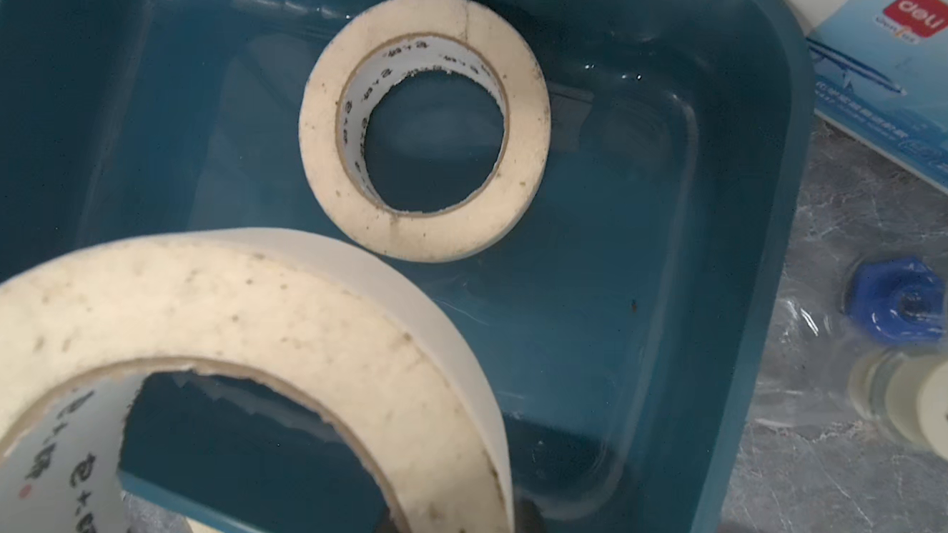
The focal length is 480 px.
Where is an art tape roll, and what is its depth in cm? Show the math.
Pixel: (422, 32)
Edge pixels: (302, 102), (547, 151)
Span in the image = √((547 − 302)² + (151 − 102)²) = 250 px
Actual span ≈ 11.6 cm
Distance = focal length × actual span ÷ span in the image = 480 × 11.6 ÷ 250 = 22.3 cm
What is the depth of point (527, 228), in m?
0.252
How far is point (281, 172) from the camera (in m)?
0.274
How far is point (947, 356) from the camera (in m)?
0.124
